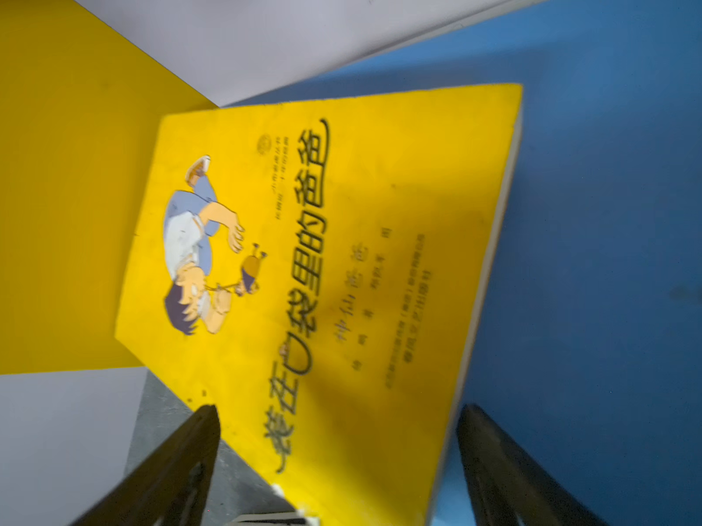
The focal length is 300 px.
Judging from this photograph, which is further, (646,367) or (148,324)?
(148,324)

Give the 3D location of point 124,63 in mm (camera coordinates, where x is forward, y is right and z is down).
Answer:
(181, -148, -121)

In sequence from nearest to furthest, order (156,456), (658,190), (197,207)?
(156,456) < (658,190) < (197,207)

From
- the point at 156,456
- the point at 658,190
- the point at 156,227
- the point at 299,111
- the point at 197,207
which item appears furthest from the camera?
the point at 156,227

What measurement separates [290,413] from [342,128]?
98mm

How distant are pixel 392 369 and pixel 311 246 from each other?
49mm

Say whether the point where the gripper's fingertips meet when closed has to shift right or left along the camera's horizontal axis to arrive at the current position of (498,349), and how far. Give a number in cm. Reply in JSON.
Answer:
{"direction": "right", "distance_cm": 5.7}

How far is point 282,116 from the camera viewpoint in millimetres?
129

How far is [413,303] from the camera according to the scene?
0.283 ft

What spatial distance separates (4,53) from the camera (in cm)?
13.9

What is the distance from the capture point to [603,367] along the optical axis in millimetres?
94

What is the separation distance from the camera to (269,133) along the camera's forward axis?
5.24 inches

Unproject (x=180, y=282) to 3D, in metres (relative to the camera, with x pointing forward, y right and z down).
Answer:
(0.158, -0.094, 0.010)

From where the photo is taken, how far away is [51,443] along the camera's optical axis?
1.381 ft

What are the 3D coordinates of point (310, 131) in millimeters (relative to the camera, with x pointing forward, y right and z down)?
(118, -17, -50)

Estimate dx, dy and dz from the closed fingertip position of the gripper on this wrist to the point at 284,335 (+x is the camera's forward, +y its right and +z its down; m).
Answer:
(0.016, -0.020, -0.022)

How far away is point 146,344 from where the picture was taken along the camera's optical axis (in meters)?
0.168

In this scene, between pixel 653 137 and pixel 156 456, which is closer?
pixel 156 456

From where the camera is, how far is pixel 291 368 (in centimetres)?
10.7

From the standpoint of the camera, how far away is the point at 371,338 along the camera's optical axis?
0.092 meters

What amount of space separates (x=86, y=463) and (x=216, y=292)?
557 mm

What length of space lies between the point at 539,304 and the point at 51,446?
64.3 centimetres

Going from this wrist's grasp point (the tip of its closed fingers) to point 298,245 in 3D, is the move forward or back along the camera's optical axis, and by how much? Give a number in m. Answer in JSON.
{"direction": "forward", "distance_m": 0.018}

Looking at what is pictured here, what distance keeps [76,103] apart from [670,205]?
277mm

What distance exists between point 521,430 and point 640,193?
8.0 cm

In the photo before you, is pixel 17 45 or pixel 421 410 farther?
pixel 17 45

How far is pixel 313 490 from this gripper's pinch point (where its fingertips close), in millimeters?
21
